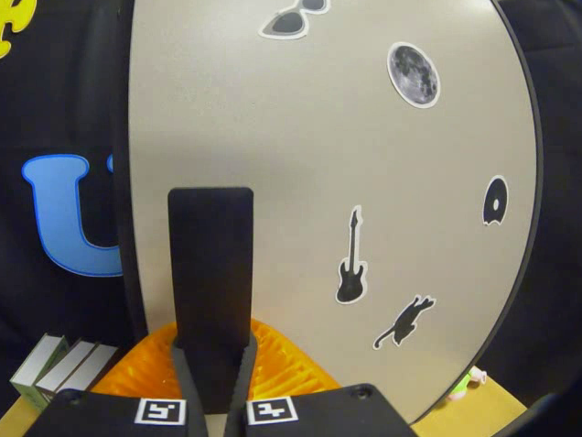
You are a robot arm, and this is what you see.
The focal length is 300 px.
The flat dark slab at pixel (211, 269) has a depth from the camera of 107 mm.
Comparing the moon at pixel (413, 73) and the spot at (198, 201), the more distant object is the moon at pixel (413, 73).
The distance between the lens and the spot at (289, 126) is 137 mm.
The guitar at pixel (352, 261) appears at a camera distance of 164 mm.
